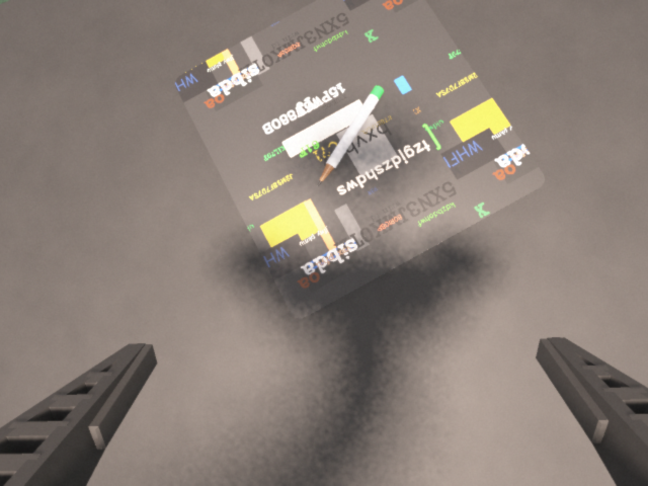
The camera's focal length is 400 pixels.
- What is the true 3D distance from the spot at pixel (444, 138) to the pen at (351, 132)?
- 86 millimeters
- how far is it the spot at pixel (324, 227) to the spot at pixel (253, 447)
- 199 millimeters
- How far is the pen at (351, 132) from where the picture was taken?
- 365 millimeters
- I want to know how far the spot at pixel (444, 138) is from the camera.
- 364 millimeters
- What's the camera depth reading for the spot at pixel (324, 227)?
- 364 millimeters
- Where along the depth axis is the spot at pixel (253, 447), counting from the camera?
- 344 millimeters
